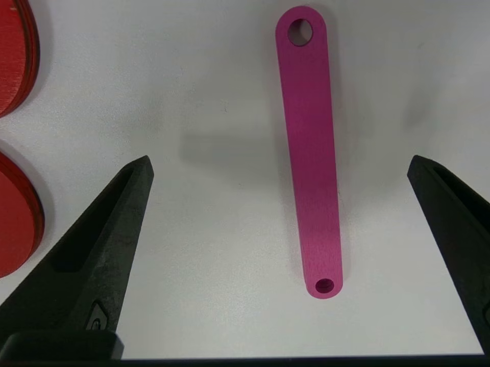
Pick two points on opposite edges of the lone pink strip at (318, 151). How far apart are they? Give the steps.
Actual size ≈ 1.8 cm
Edges: (289, 154), (334, 150)
Apparent size = √((334 − 289)² + (154 − 150)²) = 45 px
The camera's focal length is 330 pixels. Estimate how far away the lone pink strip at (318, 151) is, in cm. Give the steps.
Distance from the camera = focal length × actual size / apparent size = 330 × 1.8 / 45 = 13.2 cm
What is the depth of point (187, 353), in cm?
18.5
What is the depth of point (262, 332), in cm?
17.9
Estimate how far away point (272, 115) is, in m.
0.13
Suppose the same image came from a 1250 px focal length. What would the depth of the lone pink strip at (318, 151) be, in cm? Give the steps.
Distance from the camera = focal length × actual size / apparent size = 1250 × 1.8 / 45 = 50.0 cm
